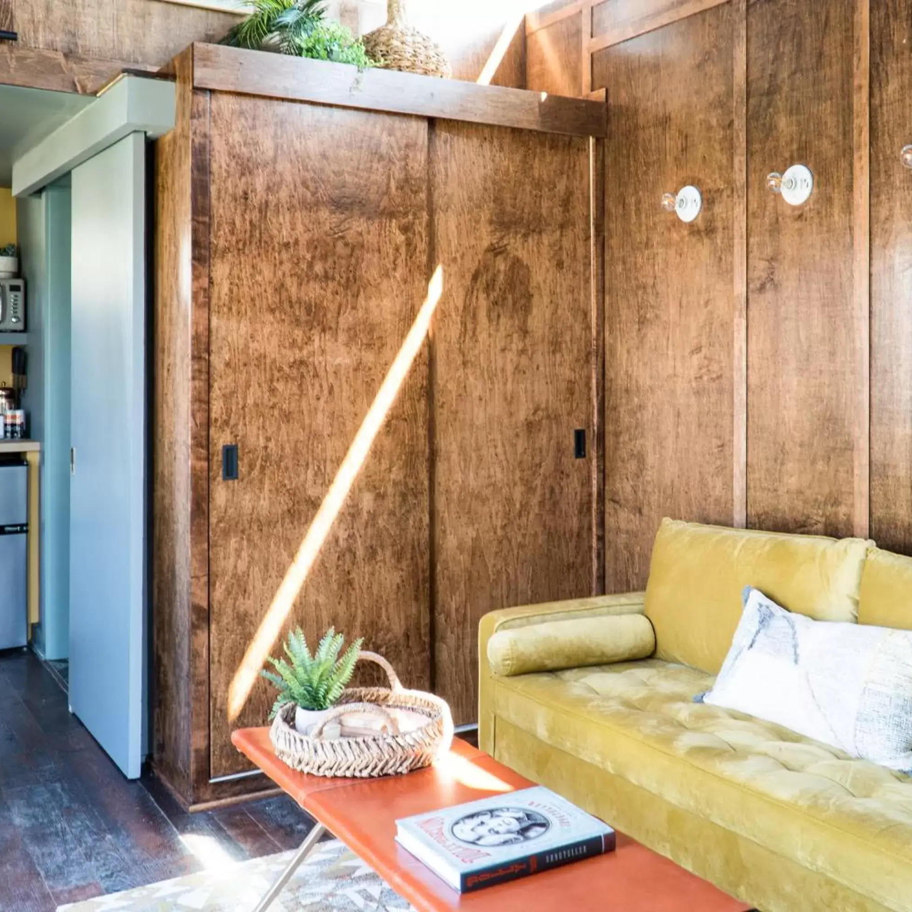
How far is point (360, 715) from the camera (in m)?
2.367
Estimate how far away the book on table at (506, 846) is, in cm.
198.2
